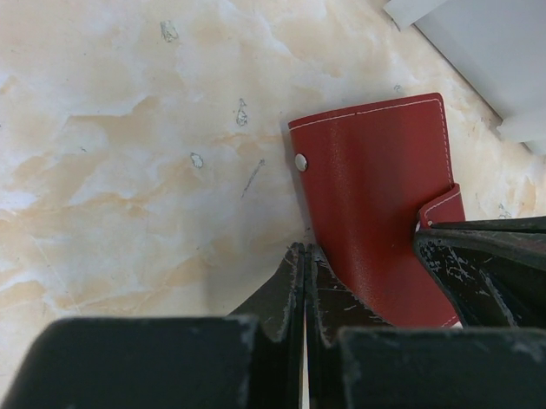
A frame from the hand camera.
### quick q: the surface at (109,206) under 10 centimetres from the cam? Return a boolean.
False

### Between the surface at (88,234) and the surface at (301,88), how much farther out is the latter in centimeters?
2.8 centimetres

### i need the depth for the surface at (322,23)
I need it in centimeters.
16.0 centimetres

